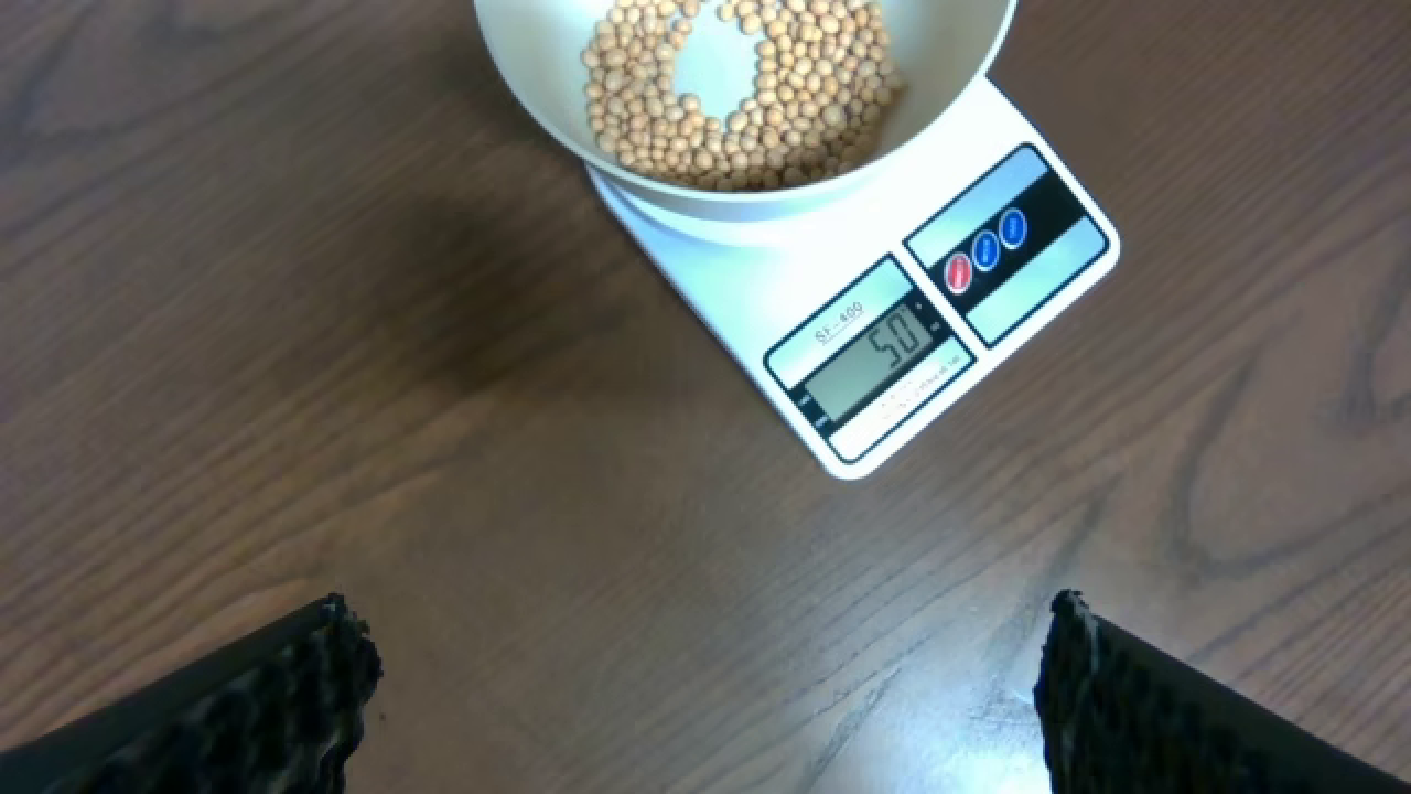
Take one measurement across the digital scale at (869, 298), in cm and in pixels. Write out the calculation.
True size ≈ 15.6 cm
Opposite edges: (715, 333), (1004, 94)
Apparent size = √((1004 − 715)² + (333 − 94)²) = 375 px
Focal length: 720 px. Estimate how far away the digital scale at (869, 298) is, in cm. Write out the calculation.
Depth = focal length × true size / apparent size = 720 × 15.6 / 375 = 30.0 cm
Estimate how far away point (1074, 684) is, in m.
0.09
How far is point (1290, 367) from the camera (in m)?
0.30
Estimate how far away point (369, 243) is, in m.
0.32
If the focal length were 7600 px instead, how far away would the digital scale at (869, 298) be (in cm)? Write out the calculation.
Depth = focal length × true size / apparent size = 7600 × 15.6 / 375 = 316.2 cm
